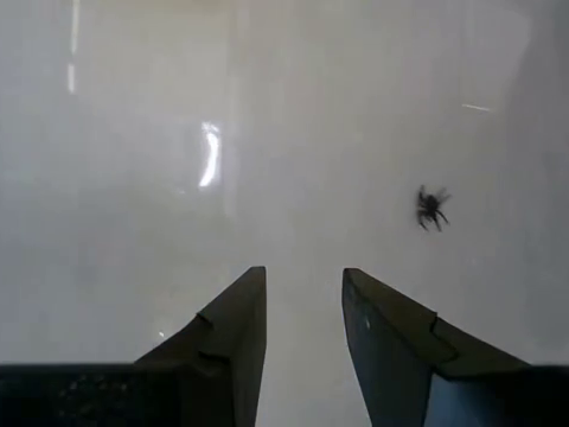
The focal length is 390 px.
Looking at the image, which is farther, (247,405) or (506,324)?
(506,324)

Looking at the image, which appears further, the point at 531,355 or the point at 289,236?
the point at 531,355

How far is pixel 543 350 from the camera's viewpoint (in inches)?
13.28

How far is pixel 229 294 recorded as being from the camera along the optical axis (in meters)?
0.086

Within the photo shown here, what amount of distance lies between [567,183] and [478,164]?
4.07 inches

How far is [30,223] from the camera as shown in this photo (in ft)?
0.637

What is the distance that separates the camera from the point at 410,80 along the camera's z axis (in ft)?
0.905

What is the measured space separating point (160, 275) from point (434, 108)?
22.3 centimetres

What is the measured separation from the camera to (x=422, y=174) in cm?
28.2

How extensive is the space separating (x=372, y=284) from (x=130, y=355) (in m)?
0.174

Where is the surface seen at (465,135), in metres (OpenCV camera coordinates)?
(0.137, -0.059, 0.296)

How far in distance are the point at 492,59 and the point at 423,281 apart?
18.0cm

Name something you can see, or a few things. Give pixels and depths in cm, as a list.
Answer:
- spider [433, 208]: 28.6 cm

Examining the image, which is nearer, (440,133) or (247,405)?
(247,405)

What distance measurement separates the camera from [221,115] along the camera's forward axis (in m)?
0.228

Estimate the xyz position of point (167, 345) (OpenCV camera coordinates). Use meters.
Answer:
(-0.019, 0.022, 0.063)

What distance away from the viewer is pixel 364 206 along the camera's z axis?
10.47 inches

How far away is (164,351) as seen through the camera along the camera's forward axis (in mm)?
60
